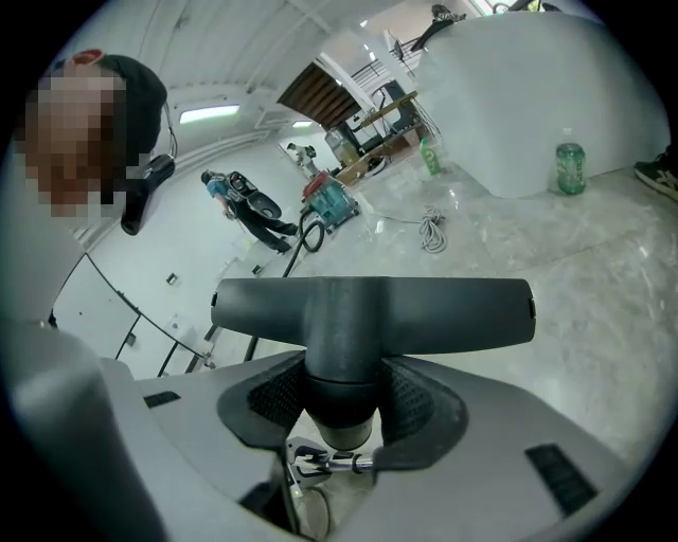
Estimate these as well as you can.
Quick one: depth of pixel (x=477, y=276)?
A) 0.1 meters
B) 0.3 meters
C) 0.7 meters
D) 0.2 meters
B
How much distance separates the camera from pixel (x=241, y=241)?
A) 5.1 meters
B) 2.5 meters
B
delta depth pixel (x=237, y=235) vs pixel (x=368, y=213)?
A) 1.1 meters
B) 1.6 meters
B
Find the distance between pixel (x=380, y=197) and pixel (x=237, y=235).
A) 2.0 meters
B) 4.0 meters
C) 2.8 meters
C
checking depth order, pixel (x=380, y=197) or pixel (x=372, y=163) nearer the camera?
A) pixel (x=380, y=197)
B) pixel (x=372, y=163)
A
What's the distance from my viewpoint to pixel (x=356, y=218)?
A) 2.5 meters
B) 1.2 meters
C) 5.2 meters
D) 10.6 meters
B
